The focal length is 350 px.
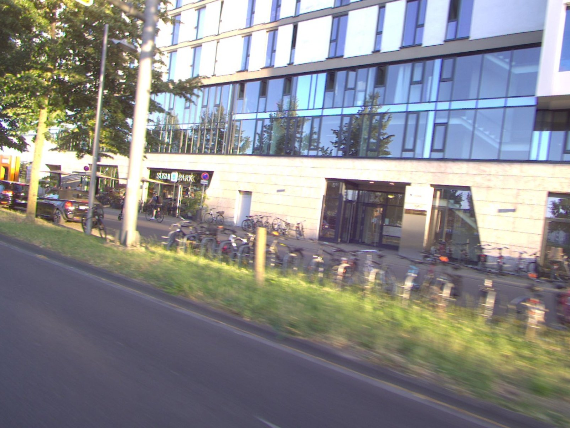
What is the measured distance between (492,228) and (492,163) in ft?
9.56

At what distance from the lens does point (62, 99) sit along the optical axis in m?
13.7

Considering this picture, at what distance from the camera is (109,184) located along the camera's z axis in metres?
34.4

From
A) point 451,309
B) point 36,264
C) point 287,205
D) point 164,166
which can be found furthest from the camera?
point 164,166

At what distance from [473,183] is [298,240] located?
9.47m

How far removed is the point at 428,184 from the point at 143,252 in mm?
13719

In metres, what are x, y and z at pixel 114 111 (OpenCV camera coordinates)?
(-6.47, -3.73, 14.00)

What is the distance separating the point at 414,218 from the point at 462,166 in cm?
327

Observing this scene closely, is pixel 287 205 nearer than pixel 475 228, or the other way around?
pixel 475 228

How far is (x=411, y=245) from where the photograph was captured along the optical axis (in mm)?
16890

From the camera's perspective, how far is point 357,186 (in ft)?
71.3

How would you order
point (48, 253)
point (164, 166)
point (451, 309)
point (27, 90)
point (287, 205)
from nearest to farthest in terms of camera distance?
point (451, 309), point (48, 253), point (27, 90), point (287, 205), point (164, 166)

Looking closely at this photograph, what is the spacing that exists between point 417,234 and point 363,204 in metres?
5.51

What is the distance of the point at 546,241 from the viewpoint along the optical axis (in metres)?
14.7

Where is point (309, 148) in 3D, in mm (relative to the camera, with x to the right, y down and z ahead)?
(1545, -3906, 21763)

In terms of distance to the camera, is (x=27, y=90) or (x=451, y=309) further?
(x=27, y=90)

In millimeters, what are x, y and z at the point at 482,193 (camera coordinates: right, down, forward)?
(9220, -916, 15806)

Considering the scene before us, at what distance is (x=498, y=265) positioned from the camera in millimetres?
14720

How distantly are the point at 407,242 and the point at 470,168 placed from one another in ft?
14.7

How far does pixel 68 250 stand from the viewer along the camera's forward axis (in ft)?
28.2

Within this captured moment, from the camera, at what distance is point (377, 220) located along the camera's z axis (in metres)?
25.1

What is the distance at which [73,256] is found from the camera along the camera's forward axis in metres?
8.00

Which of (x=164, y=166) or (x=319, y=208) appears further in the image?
(x=164, y=166)
